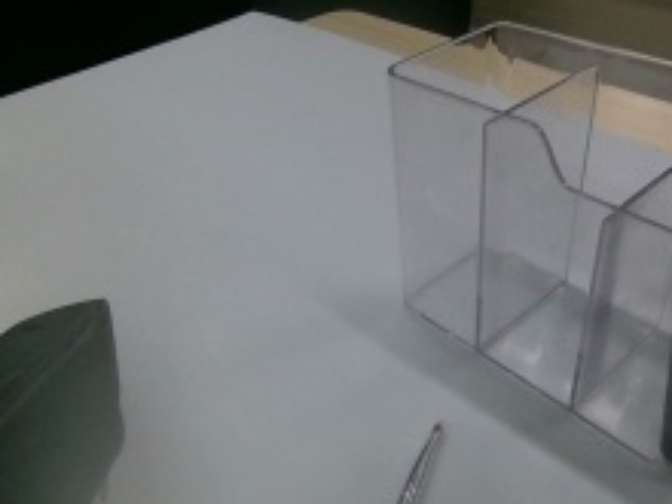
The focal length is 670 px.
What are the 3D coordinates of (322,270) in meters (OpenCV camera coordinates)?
(-0.006, 0.008, 0.298)

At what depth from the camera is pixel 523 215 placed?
193 mm

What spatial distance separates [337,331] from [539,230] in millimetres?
102

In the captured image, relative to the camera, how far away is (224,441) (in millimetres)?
228

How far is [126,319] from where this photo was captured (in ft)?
0.937

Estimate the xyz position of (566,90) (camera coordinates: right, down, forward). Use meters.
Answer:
(0.074, -0.052, 0.211)

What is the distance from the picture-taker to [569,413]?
0.220 metres

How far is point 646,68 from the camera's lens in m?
0.207

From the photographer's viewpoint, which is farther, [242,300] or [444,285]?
[242,300]

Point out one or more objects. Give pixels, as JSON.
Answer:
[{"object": "clear plastic organiser", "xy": [603, 236]}]

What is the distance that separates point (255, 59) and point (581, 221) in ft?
1.257

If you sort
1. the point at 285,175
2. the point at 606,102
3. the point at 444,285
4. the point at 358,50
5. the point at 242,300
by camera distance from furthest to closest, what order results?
the point at 358,50, the point at 285,175, the point at 242,300, the point at 444,285, the point at 606,102

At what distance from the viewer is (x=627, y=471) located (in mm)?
200

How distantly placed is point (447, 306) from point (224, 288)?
10.2 cm

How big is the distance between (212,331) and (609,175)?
165 mm

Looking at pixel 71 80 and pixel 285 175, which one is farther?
pixel 71 80

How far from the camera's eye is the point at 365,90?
448 millimetres

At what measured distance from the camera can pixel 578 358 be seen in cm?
20.4
